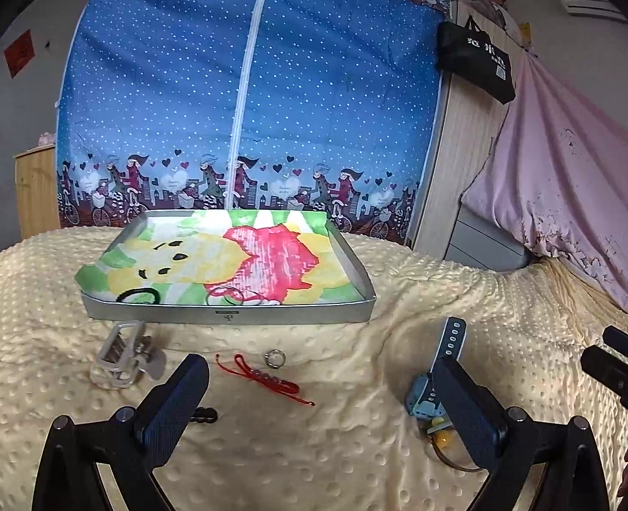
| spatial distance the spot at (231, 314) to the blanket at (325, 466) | 0.168 meters |
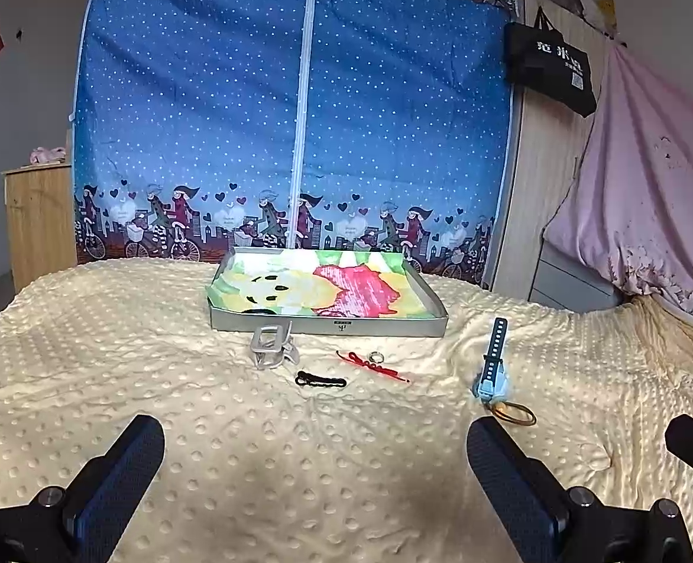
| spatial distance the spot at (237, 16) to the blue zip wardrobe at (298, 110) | 0.397 meters |
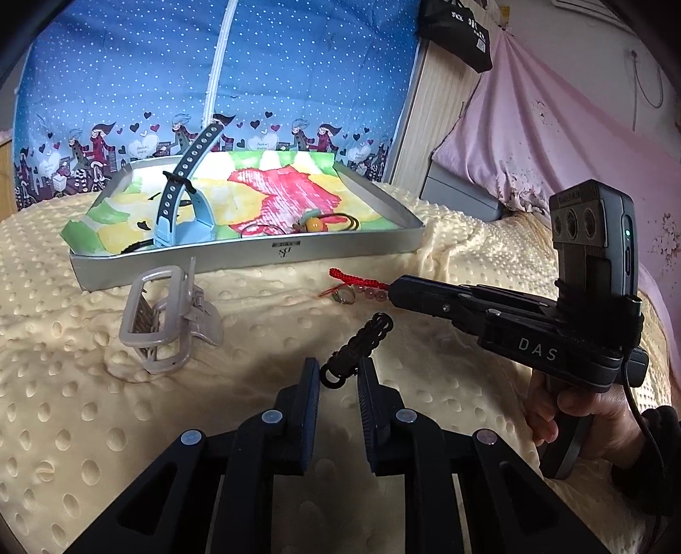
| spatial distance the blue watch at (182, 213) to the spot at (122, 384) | 0.208 meters |
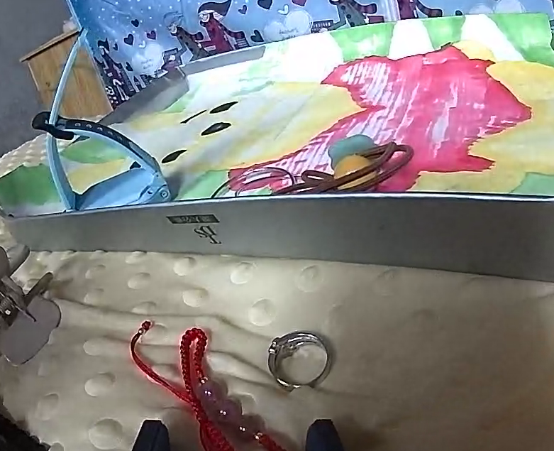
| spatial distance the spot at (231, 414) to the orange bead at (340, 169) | 0.111 meters |
